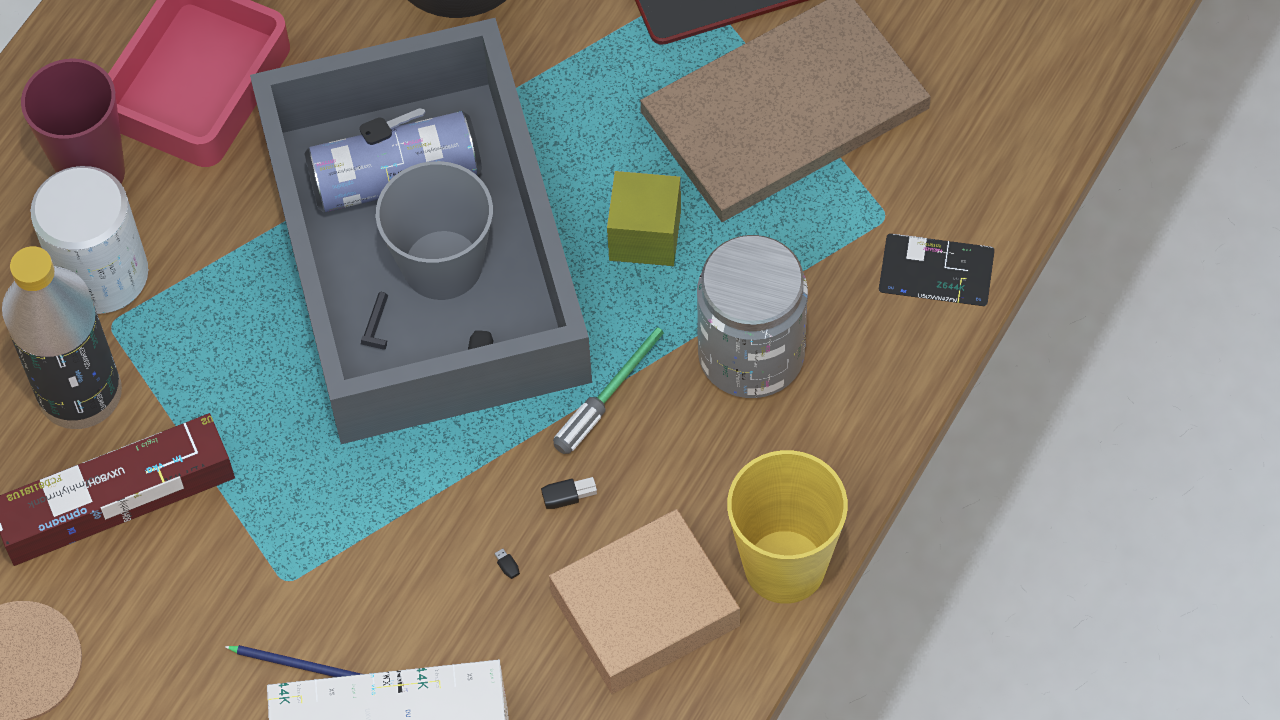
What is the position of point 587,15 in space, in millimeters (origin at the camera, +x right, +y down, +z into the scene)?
(-43, -284, 2683)

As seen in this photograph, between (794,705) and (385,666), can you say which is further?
(794,705)

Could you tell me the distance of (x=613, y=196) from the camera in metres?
2.541

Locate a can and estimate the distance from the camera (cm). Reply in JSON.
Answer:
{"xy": [92, 234], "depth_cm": 246.9}

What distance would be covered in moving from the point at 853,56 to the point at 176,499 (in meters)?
0.652

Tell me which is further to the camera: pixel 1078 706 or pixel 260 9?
pixel 1078 706

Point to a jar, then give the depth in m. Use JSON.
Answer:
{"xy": [751, 316], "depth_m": 2.409}

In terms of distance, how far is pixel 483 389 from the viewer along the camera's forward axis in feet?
8.156

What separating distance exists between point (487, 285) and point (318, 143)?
0.633 ft

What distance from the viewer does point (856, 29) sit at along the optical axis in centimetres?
264.6

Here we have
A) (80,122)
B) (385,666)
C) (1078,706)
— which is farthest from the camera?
(1078,706)

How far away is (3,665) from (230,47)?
0.563m

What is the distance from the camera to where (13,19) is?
11.598 feet

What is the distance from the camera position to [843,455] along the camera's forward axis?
8.166 feet

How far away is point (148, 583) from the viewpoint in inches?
96.57

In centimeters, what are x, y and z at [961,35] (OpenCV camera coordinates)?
(26.3, -26.6, 266.5)

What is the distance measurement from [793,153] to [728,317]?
0.232 m

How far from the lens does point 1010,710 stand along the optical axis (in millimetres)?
3134

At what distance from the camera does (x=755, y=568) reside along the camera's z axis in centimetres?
237.6
